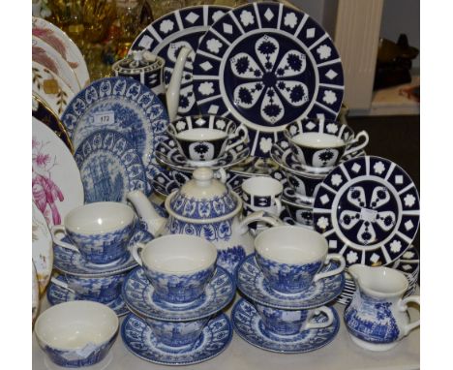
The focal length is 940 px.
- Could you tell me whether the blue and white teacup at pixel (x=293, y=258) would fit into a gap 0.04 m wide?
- no
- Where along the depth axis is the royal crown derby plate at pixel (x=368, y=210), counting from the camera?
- The distance between the lens and the royal crown derby plate at pixel (x=368, y=210) is 1.36 m.
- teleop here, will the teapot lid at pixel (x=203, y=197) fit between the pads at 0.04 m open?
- no
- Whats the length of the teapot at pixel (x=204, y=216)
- The longest measurement of the teapot at pixel (x=204, y=216) is around 0.21 m.
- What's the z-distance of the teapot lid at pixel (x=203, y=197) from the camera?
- The z-distance from the camera to the teapot lid at pixel (x=203, y=197) is 1.28 m.
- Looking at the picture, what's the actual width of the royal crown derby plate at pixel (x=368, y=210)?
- From the image, the width of the royal crown derby plate at pixel (x=368, y=210) is estimated at 0.16 m.
